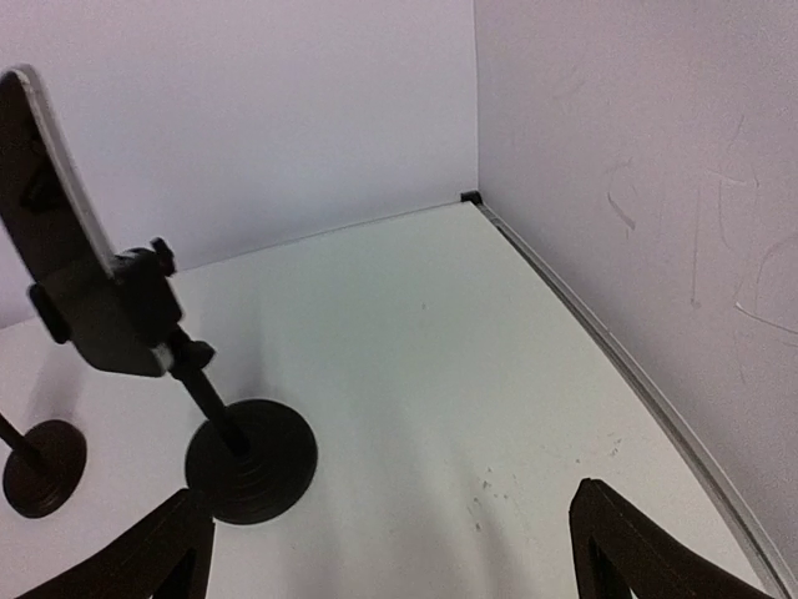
The phone is located 16.3 centimetres from the end effector's fingertips.
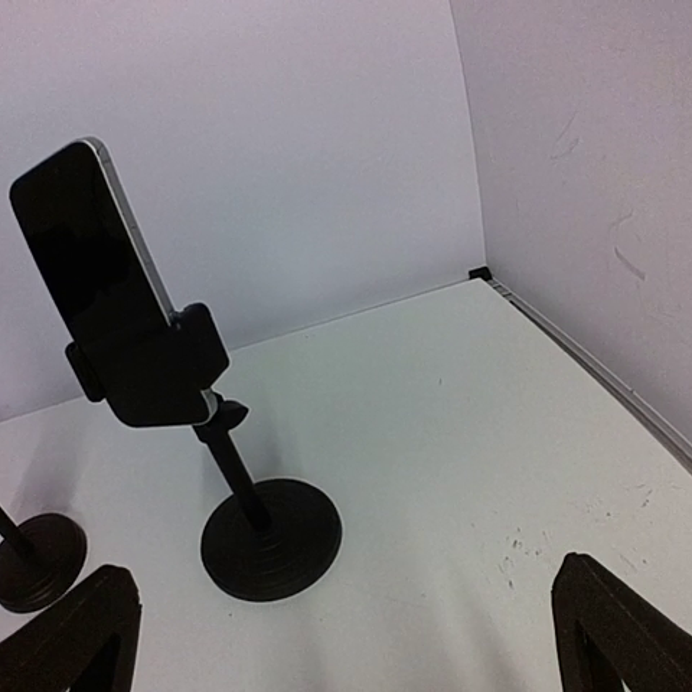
The phone at (71, 208) is located 19.2 centimetres from the end effector's fingertips.
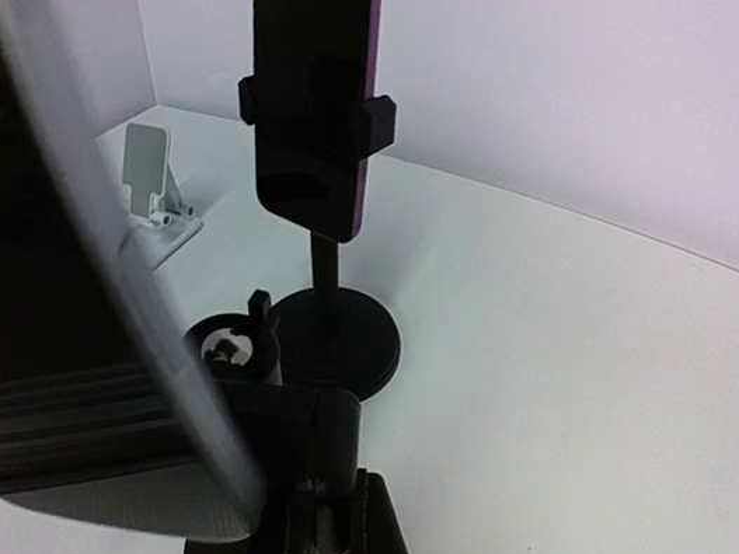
The phone at (317, 6) is located 19.8 centimetres from the end effector's fingertips.
